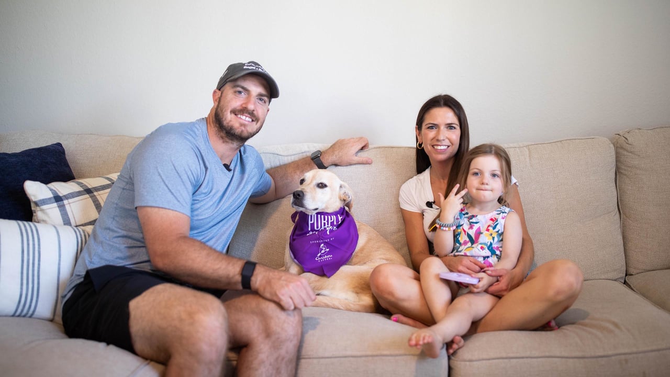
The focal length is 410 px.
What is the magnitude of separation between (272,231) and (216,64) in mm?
1225

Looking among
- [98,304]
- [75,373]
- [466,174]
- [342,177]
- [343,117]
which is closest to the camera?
[75,373]

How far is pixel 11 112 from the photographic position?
2.94 m

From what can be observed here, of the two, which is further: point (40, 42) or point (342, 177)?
point (40, 42)

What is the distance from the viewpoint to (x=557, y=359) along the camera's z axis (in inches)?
53.1

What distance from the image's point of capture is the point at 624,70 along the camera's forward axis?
97.9 inches

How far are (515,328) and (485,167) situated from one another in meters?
0.65

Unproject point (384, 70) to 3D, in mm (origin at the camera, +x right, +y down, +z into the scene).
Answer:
(314, -748, 2590)

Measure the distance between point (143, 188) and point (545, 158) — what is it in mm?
1931

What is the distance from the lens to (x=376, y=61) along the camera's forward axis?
2.59 meters

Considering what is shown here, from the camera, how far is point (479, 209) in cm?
179

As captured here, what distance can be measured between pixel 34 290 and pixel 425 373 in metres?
1.46

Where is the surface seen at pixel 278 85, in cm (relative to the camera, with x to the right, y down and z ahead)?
(-37, -67, 265)

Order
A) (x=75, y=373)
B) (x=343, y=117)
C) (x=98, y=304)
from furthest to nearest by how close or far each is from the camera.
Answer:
(x=343, y=117), (x=98, y=304), (x=75, y=373)

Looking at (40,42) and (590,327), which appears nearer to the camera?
(590,327)

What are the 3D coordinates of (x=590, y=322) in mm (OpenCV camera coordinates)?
(952, 501, 1524)

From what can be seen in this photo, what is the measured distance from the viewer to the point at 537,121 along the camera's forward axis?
2.58 metres

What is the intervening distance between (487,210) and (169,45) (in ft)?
7.34

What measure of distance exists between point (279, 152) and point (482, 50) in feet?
4.58

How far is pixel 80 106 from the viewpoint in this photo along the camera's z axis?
285 cm

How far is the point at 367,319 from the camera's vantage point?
5.21 ft

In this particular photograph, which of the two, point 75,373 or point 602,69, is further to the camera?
point 602,69

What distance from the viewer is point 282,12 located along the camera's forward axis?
8.47ft
